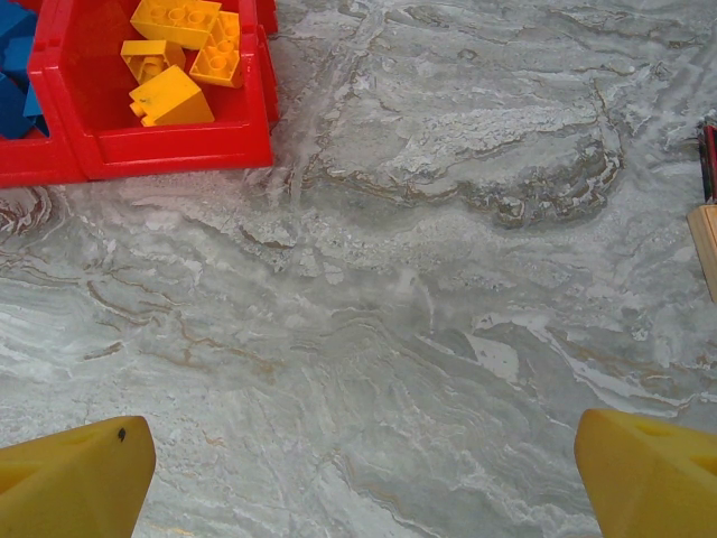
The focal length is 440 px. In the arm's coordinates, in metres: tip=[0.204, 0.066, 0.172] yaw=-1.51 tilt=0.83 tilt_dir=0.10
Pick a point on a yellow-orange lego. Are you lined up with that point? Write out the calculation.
Yellow-orange lego: pixel (183, 22)
Spot straight below the gripper: (377, 443)
Gap right in the picture ≈ -0.138 m
Gap up in the picture ≈ 0.300 m
Picture right, in the arm's axes = (cos(yaw), sin(yaw)) = (cos(-1.51), sin(-1.51)) = (0.061, -0.998)
Picture up, in the arm's axes = (-sin(yaw), cos(yaw)) = (0.998, 0.061)
Move = gap right * picture right + gap up * picture up = -0.138 * (0.061, -0.998) + 0.300 * (0.998, 0.061) = (0.291, 0.156) m
Goal = tip + move = (0.204, 0.066) + (0.291, 0.156) = (0.495, 0.222) m
Distance to move = sqrt(0.291^2 + 0.156^2) = 0.330 m
Lined up (within 0.02 m)? 0.330 >= 0.02, so no
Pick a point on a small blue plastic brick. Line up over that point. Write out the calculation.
Small blue plastic brick: pixel (16, 126)
Spot straight below the gripper: (377, 443)
Gap right in the picture ≈ -0.250 m
Gap up in the picture ≈ 0.214 m
Picture right, in the arm's axes = (cos(yaw), sin(yaw)) = (cos(-1.51), sin(-1.51)) = (0.061, -0.998)
Picture up, in the arm's axes = (-sin(yaw), cos(yaw)) = (0.998, 0.061)
Move = gap right * picture right + gap up * picture up = -0.250 * (0.061, -0.998) + 0.214 * (0.998, 0.061) = (0.198, 0.263) m
Goal = tip + move = (0.204, 0.066) + (0.198, 0.263) = (0.402, 0.329) m
Distance to move = sqrt(0.198^2 + 0.263^2) = 0.329 m
Lined up before the move (within 0.02 m)? 0.329 >= 0.02, so no
